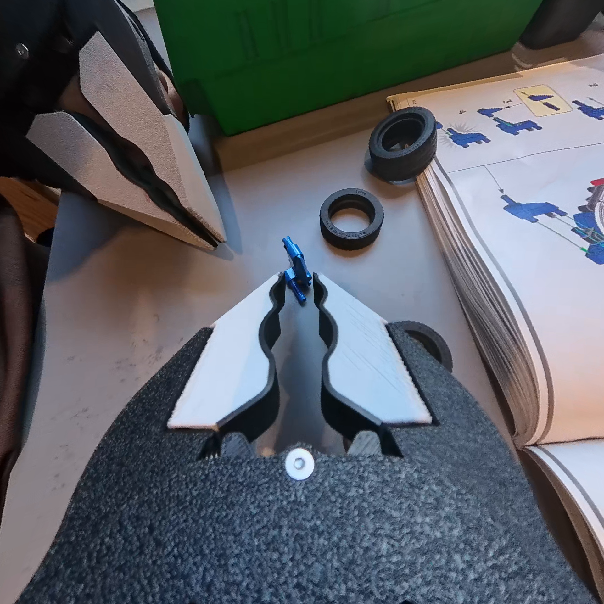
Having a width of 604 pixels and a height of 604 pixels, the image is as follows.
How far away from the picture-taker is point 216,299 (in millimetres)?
176

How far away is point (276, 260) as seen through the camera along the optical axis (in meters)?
0.182

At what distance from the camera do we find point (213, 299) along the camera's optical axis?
0.579ft

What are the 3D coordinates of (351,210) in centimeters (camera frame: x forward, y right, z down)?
(18.8, 3.7, -6.8)

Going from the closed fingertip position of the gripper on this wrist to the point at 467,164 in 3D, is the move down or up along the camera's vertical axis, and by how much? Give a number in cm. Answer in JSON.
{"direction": "up", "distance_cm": 7.8}

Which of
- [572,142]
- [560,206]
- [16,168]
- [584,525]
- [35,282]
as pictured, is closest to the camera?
[584,525]

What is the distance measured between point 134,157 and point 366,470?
190mm

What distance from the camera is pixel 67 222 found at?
0.214 metres

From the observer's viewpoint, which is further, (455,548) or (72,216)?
(72,216)

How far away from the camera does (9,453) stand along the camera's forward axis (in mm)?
153

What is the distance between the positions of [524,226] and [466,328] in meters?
0.064

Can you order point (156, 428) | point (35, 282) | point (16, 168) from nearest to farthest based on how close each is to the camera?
1. point (156, 428)
2. point (35, 282)
3. point (16, 168)

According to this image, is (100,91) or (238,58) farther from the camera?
(238,58)

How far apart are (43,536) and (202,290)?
0.160 metres

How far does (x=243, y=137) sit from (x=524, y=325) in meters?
0.245

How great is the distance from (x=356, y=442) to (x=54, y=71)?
206mm

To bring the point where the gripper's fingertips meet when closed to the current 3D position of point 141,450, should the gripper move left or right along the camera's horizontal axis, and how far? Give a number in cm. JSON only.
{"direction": "left", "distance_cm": 3.6}

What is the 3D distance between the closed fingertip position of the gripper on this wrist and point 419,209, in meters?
0.104

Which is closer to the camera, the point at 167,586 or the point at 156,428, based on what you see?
the point at 167,586

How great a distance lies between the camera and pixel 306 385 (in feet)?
0.496

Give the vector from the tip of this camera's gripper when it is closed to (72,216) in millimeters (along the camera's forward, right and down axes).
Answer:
(63, -195, -58)

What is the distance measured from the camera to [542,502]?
0.399ft

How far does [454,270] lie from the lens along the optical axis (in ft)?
0.516

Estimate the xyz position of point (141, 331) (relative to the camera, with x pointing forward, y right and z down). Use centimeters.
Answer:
(17.4, -11.0, 2.0)

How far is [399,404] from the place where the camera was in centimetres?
6.8

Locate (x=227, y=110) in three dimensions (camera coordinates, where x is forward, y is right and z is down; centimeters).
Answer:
(20.4, -6.0, -15.4)

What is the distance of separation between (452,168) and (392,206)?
0.145 feet
